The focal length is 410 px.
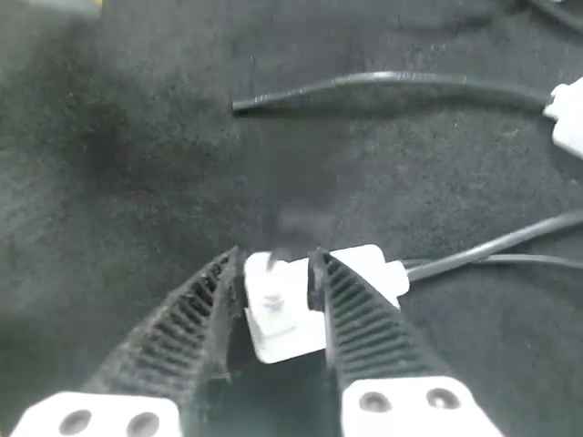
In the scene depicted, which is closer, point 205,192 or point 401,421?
point 401,421

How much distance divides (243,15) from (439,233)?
0.116 metres

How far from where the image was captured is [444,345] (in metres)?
0.152

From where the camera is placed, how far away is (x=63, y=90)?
15.6 centimetres

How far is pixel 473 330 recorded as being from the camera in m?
0.154

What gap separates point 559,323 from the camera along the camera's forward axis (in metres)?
0.157

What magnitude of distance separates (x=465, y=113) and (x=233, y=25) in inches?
3.92

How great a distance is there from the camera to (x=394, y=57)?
0.169 m

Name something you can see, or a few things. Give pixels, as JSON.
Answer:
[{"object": "white corded connector", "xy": [278, 328]}, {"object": "black cord", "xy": [383, 77]}]

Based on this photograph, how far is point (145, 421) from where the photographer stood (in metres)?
0.073

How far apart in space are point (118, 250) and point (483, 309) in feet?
0.445

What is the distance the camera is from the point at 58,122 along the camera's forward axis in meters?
0.154

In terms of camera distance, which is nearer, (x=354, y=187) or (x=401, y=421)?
(x=401, y=421)

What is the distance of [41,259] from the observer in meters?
0.146

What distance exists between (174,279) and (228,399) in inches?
1.79

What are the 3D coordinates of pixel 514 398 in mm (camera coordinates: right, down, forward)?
(83, 68, 151)

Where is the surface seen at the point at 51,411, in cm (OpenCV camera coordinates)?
(-4.1, 3.5, 7.2)

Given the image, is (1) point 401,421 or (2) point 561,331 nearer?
(1) point 401,421
